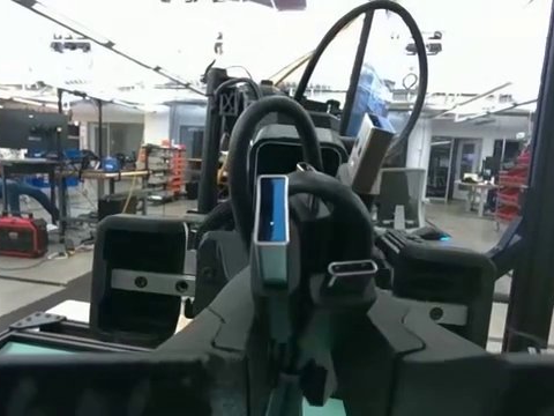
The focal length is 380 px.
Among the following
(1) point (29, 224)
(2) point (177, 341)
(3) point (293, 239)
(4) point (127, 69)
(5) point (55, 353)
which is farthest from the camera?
(4) point (127, 69)

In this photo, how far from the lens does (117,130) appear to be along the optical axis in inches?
212.39

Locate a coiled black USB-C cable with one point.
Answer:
(287, 150)

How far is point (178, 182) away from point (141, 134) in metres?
0.90

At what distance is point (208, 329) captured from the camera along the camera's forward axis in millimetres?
65

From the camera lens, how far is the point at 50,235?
4.21 metres

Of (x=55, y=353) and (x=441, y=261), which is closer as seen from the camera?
(x=441, y=261)

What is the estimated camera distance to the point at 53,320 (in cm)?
63.4

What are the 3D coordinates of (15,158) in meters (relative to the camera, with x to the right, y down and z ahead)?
(-2.986, -0.560, 4.121)

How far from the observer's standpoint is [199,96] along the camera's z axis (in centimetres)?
547.6

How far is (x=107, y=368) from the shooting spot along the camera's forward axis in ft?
0.11

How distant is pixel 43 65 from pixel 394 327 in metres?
6.46

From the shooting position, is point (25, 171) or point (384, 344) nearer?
point (384, 344)

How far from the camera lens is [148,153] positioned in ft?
17.51

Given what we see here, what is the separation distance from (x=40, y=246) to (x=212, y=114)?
3.70 metres

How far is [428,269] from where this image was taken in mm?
169

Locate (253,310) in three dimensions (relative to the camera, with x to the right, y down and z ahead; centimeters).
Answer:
(-0.5, 2.1, 7.6)

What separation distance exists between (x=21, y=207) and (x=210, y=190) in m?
4.29
